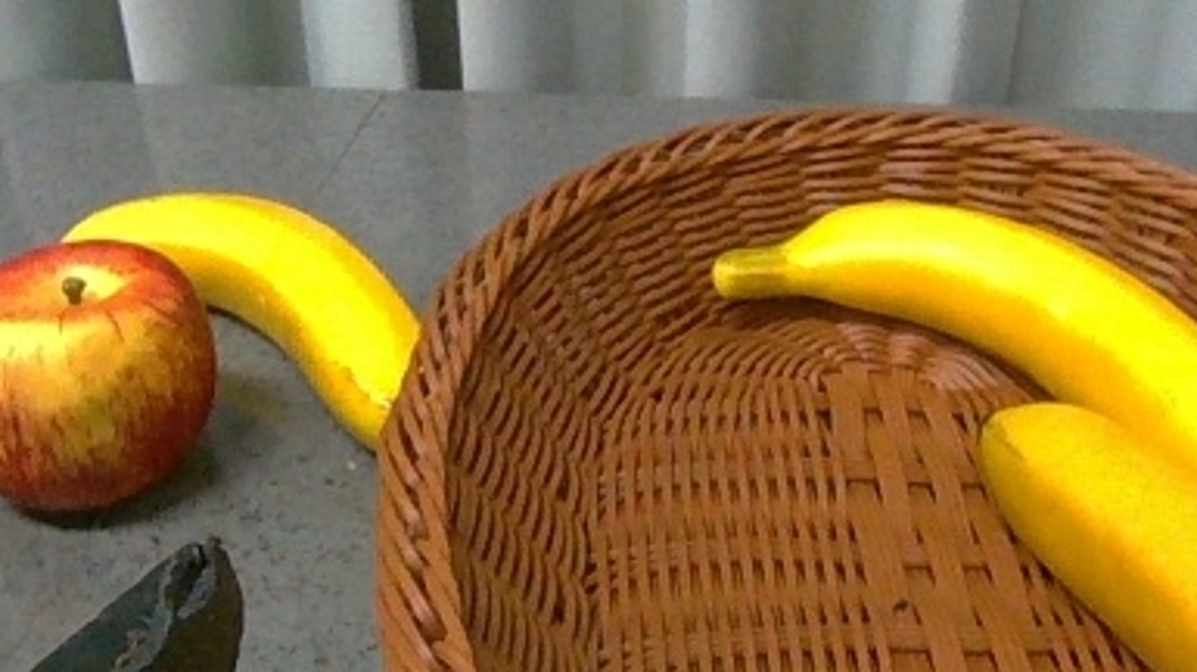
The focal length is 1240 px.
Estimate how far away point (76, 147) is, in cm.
57.3
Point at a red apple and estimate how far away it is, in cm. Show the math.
Position in the image: (79, 365)
Opposite edges: (48, 245), (112, 502)
Span in the image = sqrt((112 - 48)**2 + (502 - 245)**2) = 265 px
True span ~ 7.6 cm
Depth = focal length * true span / span in the image = 1240 * 7.6 / 265 = 35.6 cm
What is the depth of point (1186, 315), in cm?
35.0
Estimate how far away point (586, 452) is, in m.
0.349
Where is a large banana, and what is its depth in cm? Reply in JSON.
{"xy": [1012, 287], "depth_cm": 36.9}
